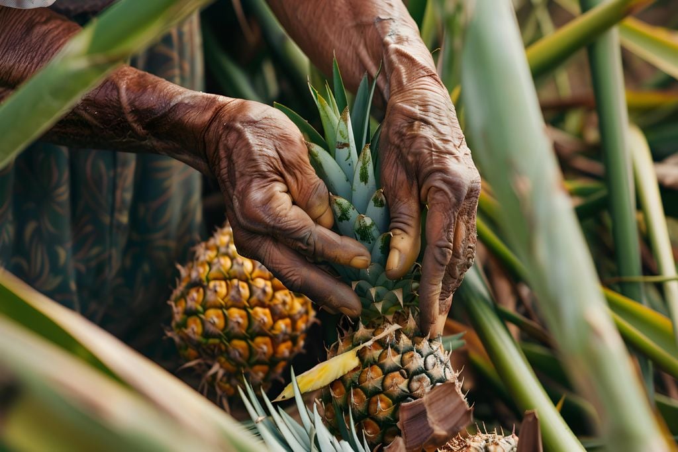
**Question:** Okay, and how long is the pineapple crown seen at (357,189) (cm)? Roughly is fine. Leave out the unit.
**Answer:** 15

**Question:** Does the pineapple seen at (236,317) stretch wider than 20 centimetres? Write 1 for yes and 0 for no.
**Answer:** 0

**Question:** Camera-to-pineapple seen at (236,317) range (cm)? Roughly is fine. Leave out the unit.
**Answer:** 70

